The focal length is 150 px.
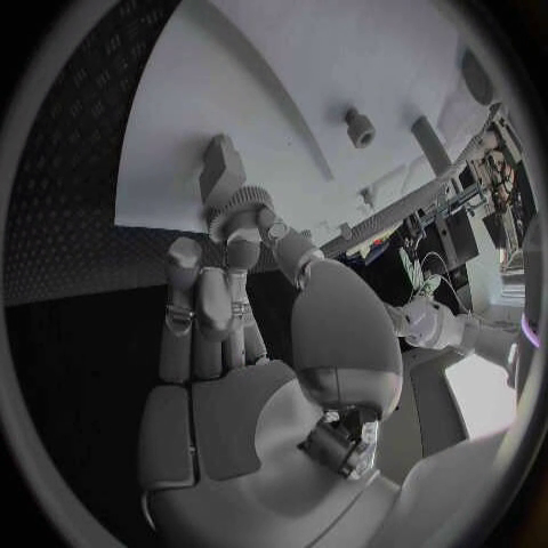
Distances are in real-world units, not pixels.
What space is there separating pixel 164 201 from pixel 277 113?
0.262 ft

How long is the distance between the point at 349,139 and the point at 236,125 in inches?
2.71

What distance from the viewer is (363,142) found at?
0.192ft

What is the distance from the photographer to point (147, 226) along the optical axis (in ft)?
0.300

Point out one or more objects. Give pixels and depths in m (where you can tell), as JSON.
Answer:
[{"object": "stub", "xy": [219, 159], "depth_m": 0.057}, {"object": "toothed gear", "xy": [232, 204]}, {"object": "bar", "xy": [430, 144]}, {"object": "peg", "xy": [361, 127], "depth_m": 0.052}]

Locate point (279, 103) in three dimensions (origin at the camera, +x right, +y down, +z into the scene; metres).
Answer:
(0.004, -0.066, 0.057)

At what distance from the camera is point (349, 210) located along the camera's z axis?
22.2cm

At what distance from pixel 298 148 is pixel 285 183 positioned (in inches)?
1.18

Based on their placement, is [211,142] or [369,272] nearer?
[211,142]

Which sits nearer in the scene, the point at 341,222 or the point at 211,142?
the point at 211,142

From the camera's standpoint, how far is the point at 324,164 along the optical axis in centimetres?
10.9

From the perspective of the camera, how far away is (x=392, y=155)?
102 mm

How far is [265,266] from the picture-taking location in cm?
33.5

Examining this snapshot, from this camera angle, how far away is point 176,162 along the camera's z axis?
0.064m

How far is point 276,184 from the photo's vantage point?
114 mm

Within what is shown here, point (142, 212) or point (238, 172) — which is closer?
point (238, 172)

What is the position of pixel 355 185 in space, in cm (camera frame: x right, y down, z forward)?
(10.1, -8.3, 15.3)

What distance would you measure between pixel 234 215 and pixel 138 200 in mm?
70
